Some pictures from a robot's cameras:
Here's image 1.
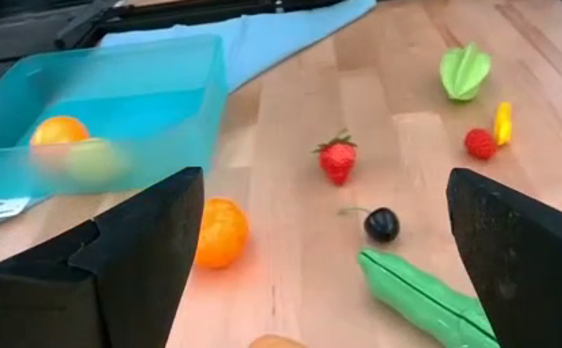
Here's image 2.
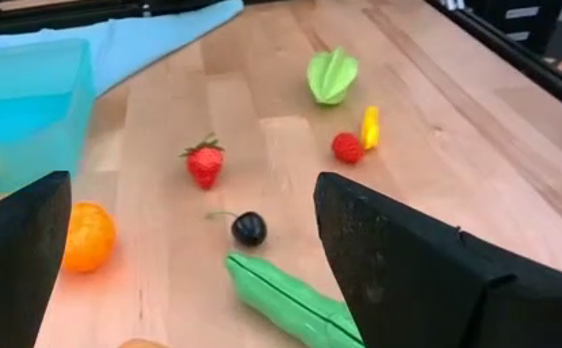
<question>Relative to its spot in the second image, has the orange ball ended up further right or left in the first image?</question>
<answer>Right.</answer>
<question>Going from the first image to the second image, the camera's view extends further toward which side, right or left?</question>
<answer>Right.</answer>
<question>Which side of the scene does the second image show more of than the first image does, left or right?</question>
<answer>Right.</answer>
